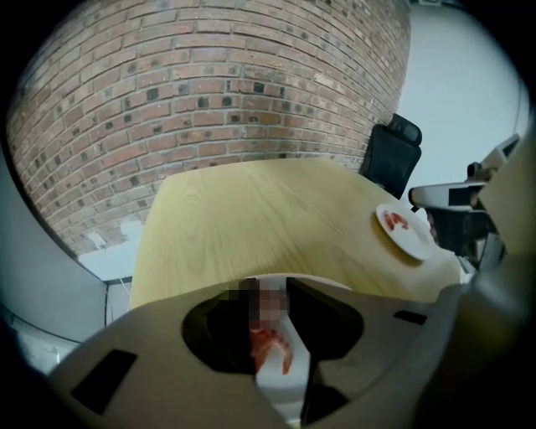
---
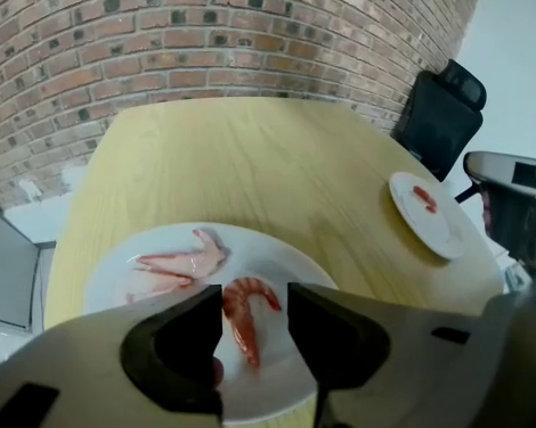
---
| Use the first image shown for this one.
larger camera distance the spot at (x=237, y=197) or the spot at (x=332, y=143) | spot at (x=332, y=143) |
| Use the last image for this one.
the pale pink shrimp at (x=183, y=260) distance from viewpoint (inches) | 4.6 |
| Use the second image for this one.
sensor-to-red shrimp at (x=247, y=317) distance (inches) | 4.3 |
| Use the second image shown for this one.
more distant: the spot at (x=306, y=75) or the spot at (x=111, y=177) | spot at (x=306, y=75) |
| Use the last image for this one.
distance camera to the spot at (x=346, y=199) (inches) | 7.7 |
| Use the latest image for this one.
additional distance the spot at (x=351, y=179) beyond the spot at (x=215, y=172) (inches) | 1.4 |
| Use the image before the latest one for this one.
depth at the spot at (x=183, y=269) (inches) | 4.8 |
